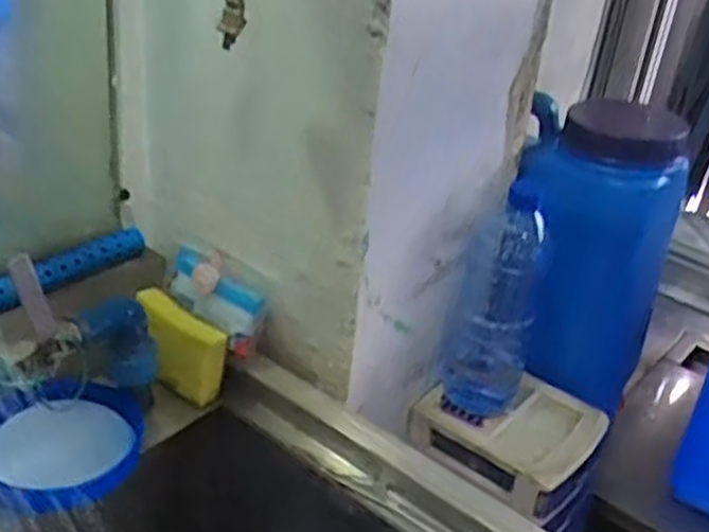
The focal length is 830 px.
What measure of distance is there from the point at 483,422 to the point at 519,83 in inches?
13.97

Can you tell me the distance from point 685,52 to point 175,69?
126.6cm

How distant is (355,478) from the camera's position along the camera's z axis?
0.669m

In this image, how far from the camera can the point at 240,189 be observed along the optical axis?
718 mm

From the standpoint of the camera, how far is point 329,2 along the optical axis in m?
0.578

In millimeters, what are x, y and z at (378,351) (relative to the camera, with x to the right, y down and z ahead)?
(23, 80, 778)

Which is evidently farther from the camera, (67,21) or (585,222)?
(585,222)

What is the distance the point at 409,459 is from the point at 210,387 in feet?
0.604

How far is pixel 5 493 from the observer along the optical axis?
0.615 m

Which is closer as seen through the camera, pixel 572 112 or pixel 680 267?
pixel 572 112

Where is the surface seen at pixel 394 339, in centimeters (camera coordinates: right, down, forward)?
(3.8, 6.9, 77.5)

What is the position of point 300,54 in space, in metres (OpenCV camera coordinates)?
(-0.040, -0.157, 0.613)

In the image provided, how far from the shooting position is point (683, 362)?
4.343ft

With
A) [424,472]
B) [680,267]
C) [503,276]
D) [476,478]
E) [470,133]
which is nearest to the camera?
[424,472]

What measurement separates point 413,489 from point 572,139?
406mm

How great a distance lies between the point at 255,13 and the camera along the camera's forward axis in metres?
0.621

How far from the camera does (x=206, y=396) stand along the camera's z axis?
72.1 centimetres

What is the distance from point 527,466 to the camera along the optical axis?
31.82 inches

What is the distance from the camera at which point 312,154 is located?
0.646m

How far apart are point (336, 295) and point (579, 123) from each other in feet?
1.087

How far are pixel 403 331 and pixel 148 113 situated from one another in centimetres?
30.8

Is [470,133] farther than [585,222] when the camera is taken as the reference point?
No

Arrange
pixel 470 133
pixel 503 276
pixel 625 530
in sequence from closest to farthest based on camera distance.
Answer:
pixel 470 133, pixel 503 276, pixel 625 530
